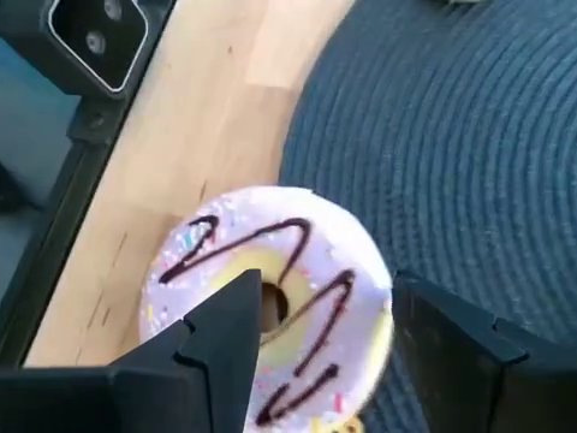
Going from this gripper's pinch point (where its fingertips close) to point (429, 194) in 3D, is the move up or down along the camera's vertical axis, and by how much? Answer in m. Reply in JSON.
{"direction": "up", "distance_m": 0.027}

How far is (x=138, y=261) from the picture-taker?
0.16 metres

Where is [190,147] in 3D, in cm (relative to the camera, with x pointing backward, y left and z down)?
(-17.4, 4.4, -3.1)

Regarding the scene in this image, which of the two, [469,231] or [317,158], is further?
[317,158]

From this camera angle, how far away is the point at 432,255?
0.14 meters

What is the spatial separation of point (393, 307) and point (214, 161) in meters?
0.10

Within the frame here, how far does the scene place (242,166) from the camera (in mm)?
167

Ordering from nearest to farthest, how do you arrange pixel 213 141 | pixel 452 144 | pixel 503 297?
pixel 503 297
pixel 452 144
pixel 213 141

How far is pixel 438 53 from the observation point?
0.17 meters

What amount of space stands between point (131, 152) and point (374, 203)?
0.11 meters

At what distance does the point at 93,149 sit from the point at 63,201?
0.090 ft

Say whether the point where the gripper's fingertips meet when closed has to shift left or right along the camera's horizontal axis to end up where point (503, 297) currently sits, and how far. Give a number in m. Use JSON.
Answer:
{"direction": "right", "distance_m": 0.061}

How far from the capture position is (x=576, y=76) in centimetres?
15.3

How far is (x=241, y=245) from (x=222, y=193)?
4.7 cm

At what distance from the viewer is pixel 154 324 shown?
12.3 centimetres

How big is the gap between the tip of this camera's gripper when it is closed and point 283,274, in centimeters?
1.5

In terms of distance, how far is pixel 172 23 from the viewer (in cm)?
20.3

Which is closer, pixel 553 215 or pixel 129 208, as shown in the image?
pixel 553 215

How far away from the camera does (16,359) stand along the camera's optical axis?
15.6cm

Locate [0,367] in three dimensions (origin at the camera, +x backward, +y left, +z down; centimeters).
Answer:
(-15.5, 11.6, 6.1)

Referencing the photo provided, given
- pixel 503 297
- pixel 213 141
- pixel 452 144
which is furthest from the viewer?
pixel 213 141

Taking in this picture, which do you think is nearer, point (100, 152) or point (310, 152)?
point (310, 152)

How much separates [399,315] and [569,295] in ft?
0.23

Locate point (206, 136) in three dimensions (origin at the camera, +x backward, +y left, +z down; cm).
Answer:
(-17.5, 3.7, -3.6)

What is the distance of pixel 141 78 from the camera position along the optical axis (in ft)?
0.64

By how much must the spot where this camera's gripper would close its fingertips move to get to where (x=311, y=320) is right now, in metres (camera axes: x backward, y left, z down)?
(-0.003, 0.004, 0.011)

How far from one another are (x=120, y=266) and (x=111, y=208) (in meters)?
0.03
